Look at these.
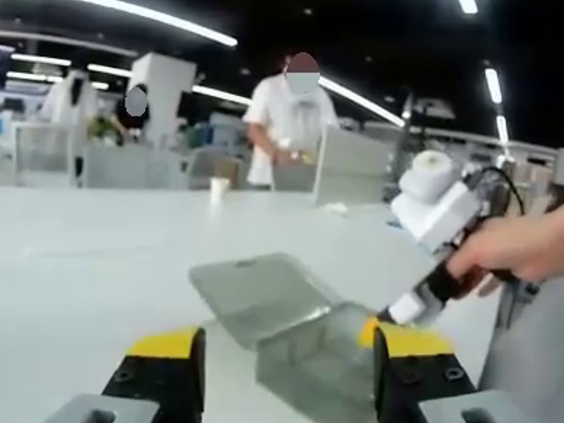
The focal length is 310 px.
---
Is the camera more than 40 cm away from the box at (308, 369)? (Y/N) N
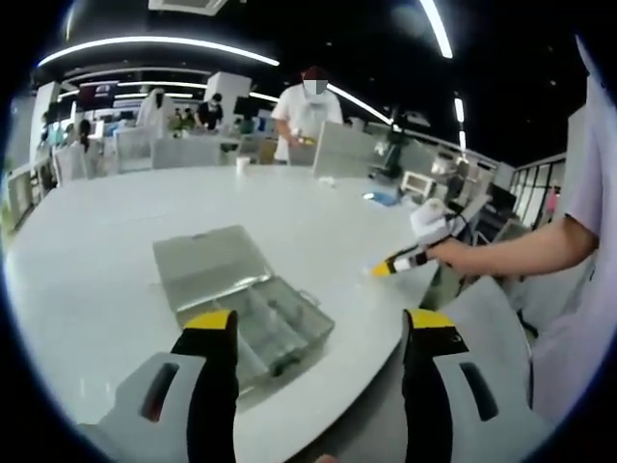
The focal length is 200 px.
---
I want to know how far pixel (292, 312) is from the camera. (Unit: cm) 24
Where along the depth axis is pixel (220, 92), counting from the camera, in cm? 428
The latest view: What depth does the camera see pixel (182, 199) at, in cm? 56
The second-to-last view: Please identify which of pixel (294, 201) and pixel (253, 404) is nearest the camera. pixel (253, 404)
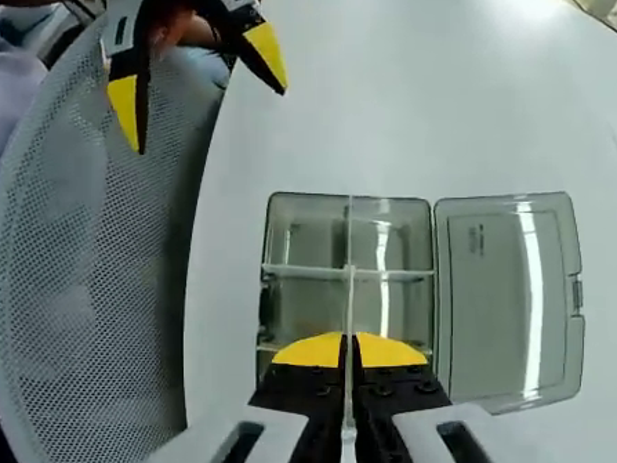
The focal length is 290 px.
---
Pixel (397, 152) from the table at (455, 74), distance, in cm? 15
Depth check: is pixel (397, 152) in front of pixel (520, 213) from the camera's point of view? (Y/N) N
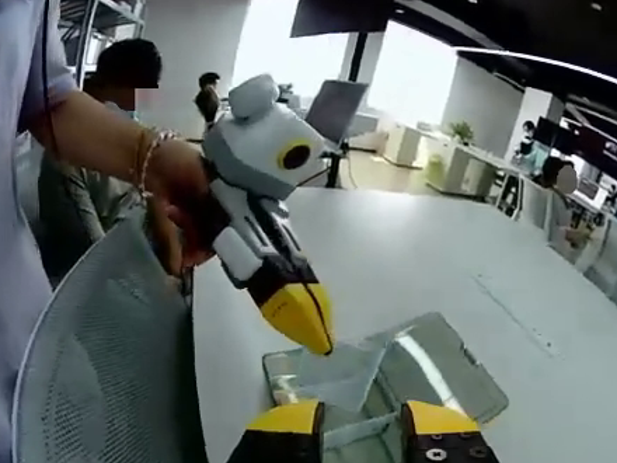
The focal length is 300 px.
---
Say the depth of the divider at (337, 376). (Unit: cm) 18
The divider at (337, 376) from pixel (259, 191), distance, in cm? 14
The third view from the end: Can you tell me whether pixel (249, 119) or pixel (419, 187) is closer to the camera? pixel (419, 187)
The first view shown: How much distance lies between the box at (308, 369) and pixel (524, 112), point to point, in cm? 585
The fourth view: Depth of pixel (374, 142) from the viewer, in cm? 501
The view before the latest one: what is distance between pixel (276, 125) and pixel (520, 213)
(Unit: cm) 23
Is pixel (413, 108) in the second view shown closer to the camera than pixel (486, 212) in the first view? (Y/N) N
